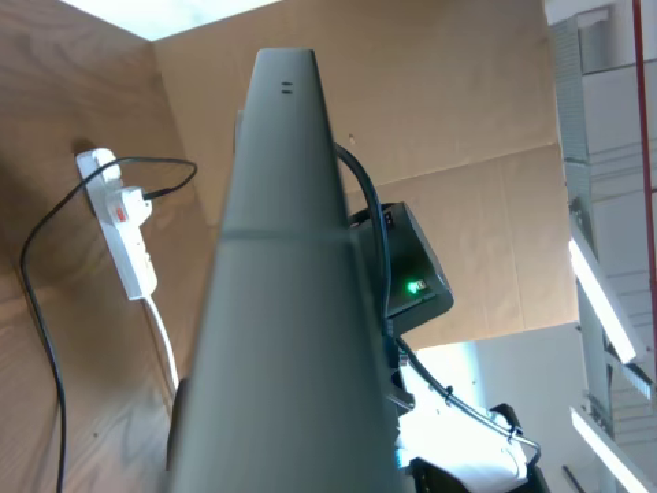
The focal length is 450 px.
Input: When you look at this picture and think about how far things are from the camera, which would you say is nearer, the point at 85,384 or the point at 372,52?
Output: Of the point at 372,52 and the point at 85,384, the one nearer the lens is the point at 85,384.
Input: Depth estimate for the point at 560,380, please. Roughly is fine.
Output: Measured from the camera, the point at 560,380 is 370 centimeters away.
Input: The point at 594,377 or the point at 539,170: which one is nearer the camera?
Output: Between the point at 594,377 and the point at 539,170, the one that comes first in depth is the point at 539,170.
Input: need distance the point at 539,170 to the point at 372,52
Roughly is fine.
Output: The distance separating the point at 539,170 and the point at 372,52 is roughly 42 centimeters.
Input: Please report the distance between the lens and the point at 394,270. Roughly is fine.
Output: The distance between the camera and the point at 394,270 comes out to 24 centimeters.
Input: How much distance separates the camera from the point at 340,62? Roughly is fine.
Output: The distance between the camera and the point at 340,62 comes out to 91 centimeters.
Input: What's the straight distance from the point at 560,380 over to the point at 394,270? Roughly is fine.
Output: The 3D distance between the point at 560,380 and the point at 394,270 comes to 405 centimeters.
